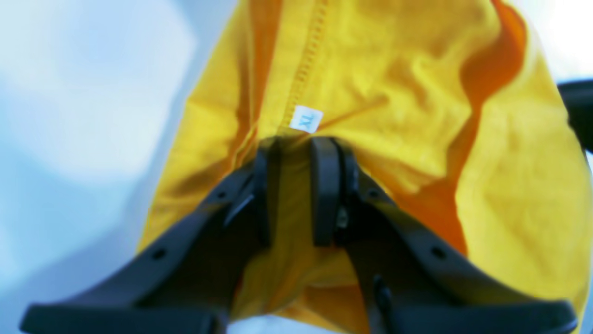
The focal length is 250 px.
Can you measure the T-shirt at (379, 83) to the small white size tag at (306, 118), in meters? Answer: About 0.040 m
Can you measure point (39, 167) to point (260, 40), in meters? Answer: About 0.096 m
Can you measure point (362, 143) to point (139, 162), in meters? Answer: About 0.093 m
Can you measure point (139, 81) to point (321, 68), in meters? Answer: About 0.075 m
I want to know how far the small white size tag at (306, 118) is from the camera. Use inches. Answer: About 4.3 in
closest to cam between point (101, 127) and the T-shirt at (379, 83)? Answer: Point (101, 127)
